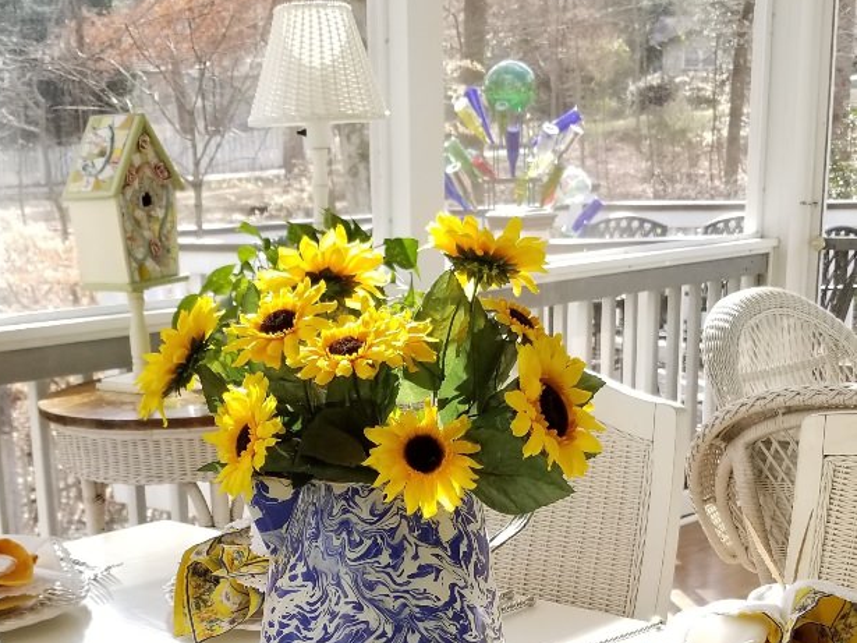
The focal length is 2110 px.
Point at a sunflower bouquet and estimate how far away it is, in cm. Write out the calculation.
Pixel: (383, 368)
Edges: (162, 335), (588, 402)
Span in the image = √((588 - 162)² + (402 - 335)²) = 431 px
True span ≈ 33.5 cm
Distance = focal length · true span / span in the image = 2110 · 33.5 / 431 = 164.0 cm
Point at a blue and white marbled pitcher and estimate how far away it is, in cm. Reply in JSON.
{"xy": [376, 622], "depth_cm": 166.0}
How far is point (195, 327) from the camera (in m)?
1.706
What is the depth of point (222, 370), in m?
1.716
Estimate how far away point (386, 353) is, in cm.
155.5
